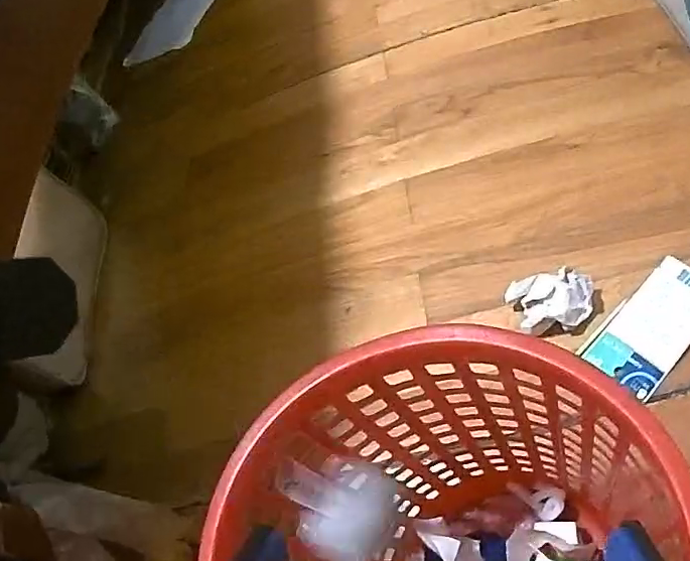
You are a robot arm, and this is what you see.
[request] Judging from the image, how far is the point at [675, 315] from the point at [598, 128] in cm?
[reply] 25.4 centimeters
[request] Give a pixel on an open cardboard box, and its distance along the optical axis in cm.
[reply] can't see any open cardboard box
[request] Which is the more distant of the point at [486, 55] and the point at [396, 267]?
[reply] the point at [486, 55]
